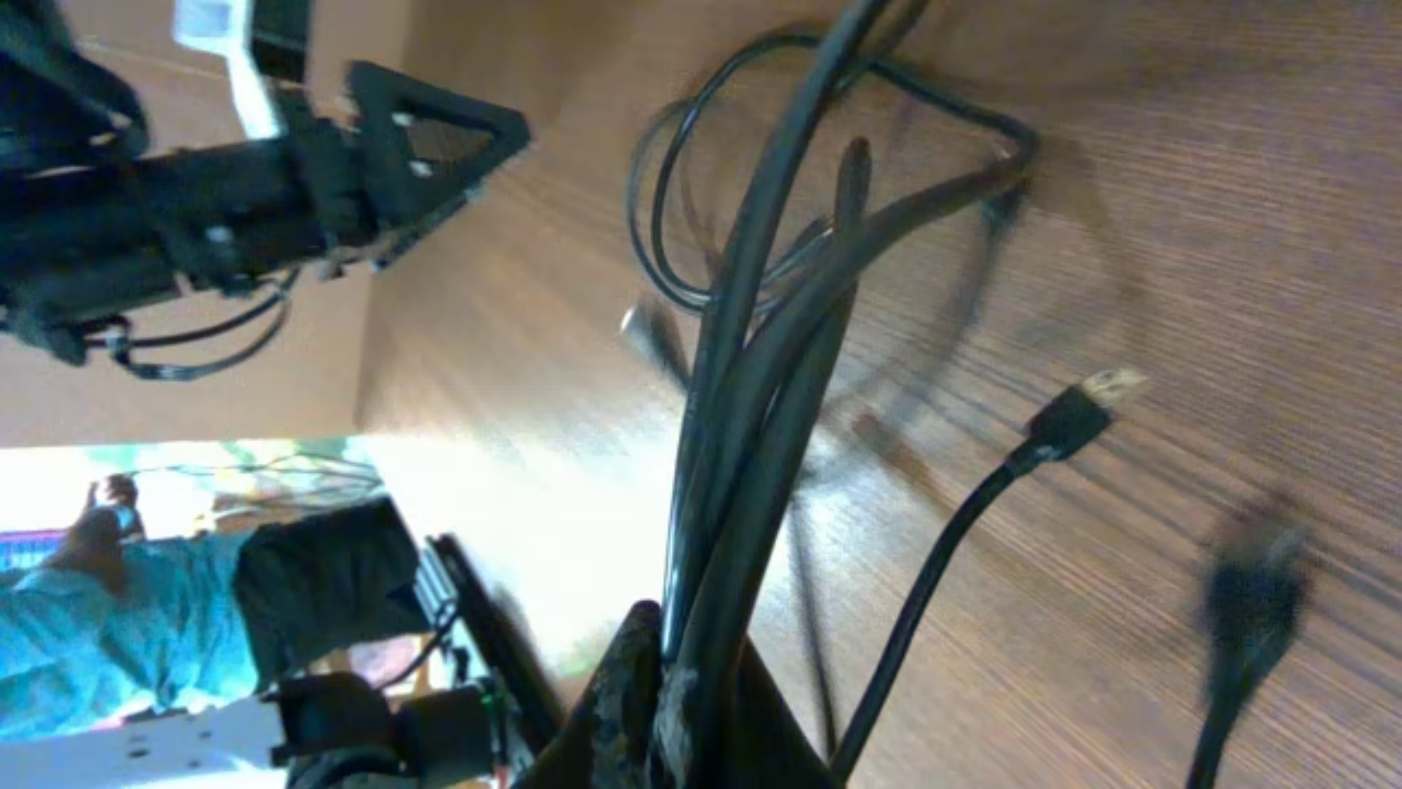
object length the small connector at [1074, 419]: 2 in.
